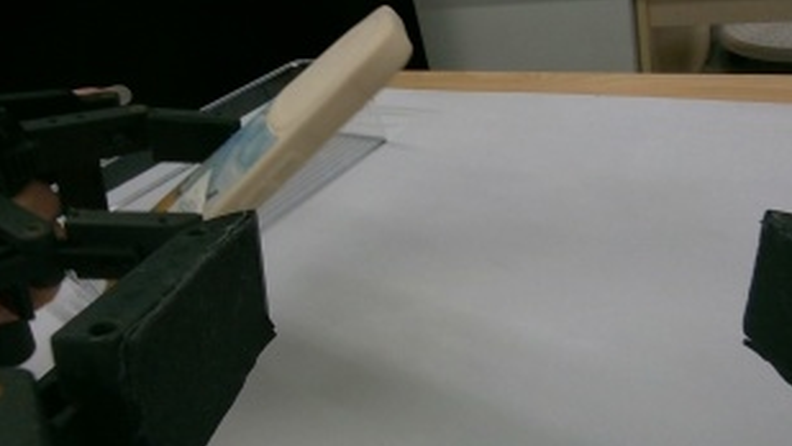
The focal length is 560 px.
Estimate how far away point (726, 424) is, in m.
0.20
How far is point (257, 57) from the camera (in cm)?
142.4
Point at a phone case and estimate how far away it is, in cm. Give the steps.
Pixel: (324, 85)
Edges: (202, 215), (398, 19)
Span in the image = √((398 − 202)² + (215 − 19)²) = 277 px
Physical span ≈ 9.6 cm
Distance from the camera = focal length × physical span ÷ span in the image = 560 × 9.6 ÷ 277 = 19.4 cm
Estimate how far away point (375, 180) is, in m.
0.44
